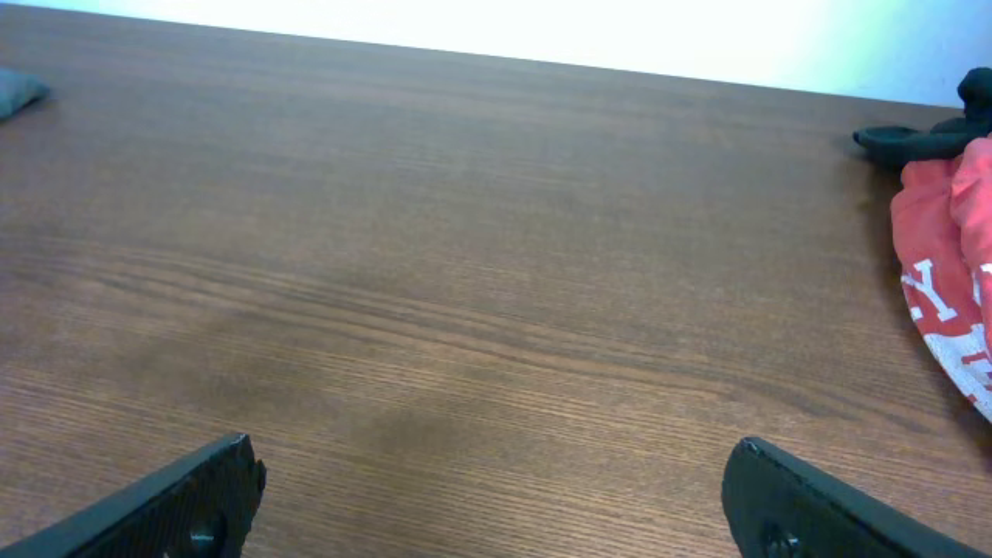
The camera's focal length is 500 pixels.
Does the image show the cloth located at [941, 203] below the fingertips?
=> No.
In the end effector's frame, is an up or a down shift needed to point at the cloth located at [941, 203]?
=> Move the gripper down.
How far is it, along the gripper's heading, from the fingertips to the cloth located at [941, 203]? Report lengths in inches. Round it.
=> Roughly 10 in ahead of the tips.
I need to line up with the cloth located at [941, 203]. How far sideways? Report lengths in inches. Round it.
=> That's 12 in to the right.
